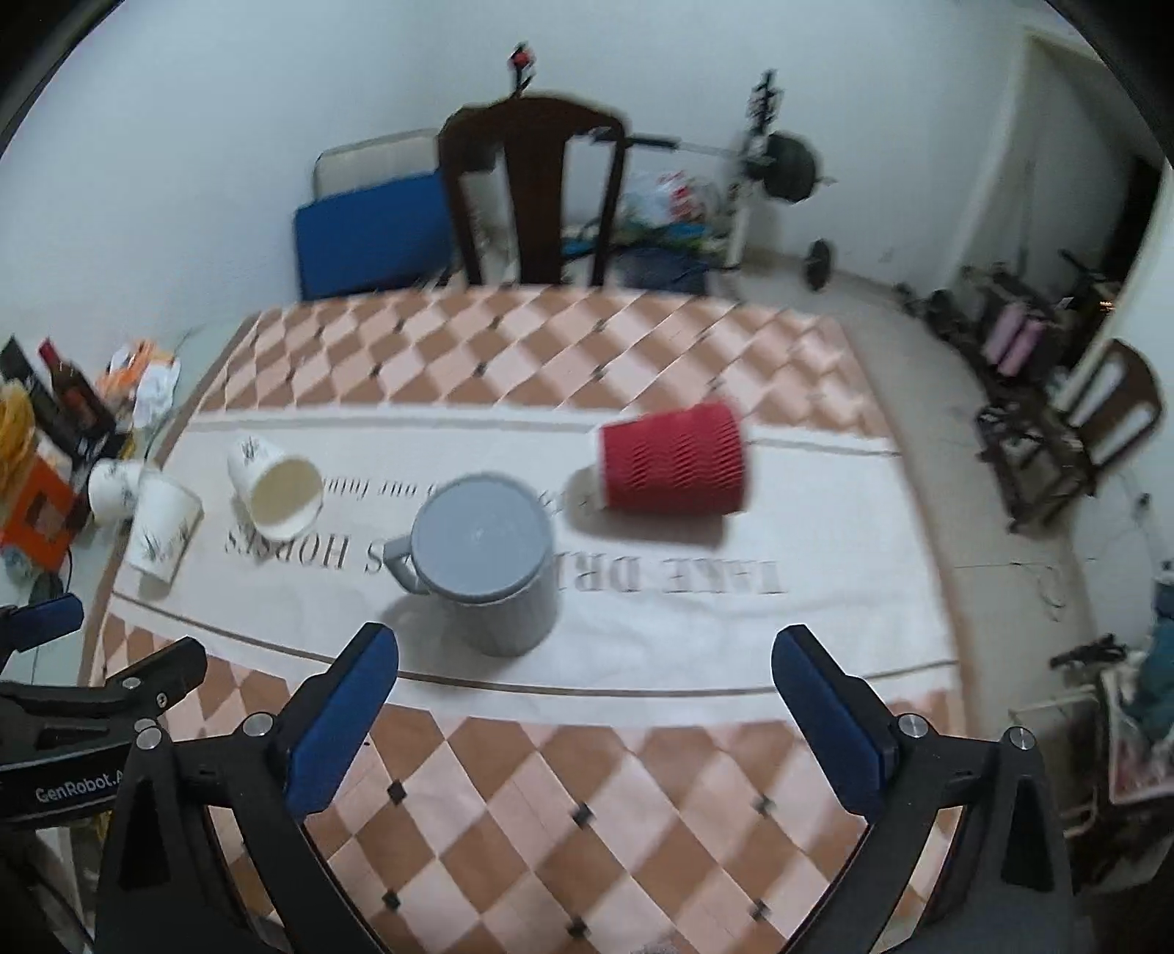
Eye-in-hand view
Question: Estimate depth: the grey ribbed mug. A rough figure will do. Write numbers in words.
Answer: Twenty-one centimetres.

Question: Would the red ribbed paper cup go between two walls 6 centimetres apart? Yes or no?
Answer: No.

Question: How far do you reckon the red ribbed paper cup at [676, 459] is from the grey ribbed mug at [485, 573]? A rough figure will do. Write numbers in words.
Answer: Fifteen centimetres.

